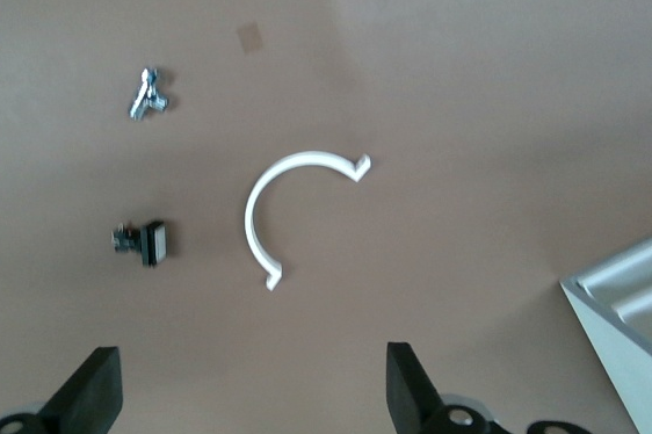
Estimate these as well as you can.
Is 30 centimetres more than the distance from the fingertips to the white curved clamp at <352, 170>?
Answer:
nope
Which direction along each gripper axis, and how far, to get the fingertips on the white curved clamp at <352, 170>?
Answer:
8.8 centimetres right, then 4.7 centimetres up, then 36.2 centimetres forward
